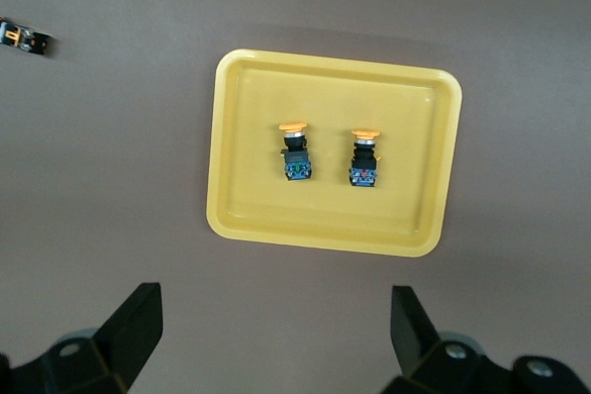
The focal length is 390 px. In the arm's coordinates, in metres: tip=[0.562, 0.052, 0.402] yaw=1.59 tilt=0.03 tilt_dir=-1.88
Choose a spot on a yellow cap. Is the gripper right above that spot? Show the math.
Yellow cap: pixel (294, 126)
Going straight down, the gripper lands at: (303, 167)
Error right in the image ≈ -0.012 m
Error up in the image ≈ 0.054 m
Image right, in the arm's axes = (cos(yaw), sin(yaw)) = (cos(1.59), sin(1.59)) = (-0.019, 1.000)
Image up, in the arm's axes = (-sin(yaw), cos(yaw)) = (-1.000, -0.019)
Move = error right × image right + error up × image up = -0.012 × (-0.019, 1.000) + 0.054 × (-1.000, -0.019) = (-0.054, -0.013) m
New position = tip + move = (0.562, 0.052) + (-0.054, -0.013) = (0.508, 0.039) m
Length of the move = √((-0.054)² + (-0.013)²) = 0.056 m
Lined up (within 0.02 m)? 0.056 ≥ 0.02, so no
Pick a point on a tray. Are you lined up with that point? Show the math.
Tray: pixel (265, 90)
Going straight down, the gripper lands at: (303, 167)
Error right in the image ≈ -0.053 m
Error up in the image ≈ 0.106 m
Image right, in the arm's axes = (cos(yaw), sin(yaw)) = (cos(1.59), sin(1.59)) = (-0.019, 1.000)
Image up, in the arm's axes = (-sin(yaw), cos(yaw)) = (-1.000, -0.019)
Move = error right × image right + error up × image up = -0.053 × (-0.019, 1.000) + 0.106 × (-1.000, -0.019) = (-0.105, -0.055) m
New position = tip + move = (0.562, 0.052) + (-0.105, -0.055) = (0.457, -0.003) m
Length of the move = √((-0.105)² + (-0.055)²) = 0.119 m
Lined up (within 0.02 m)? 0.119 ≥ 0.02, so no
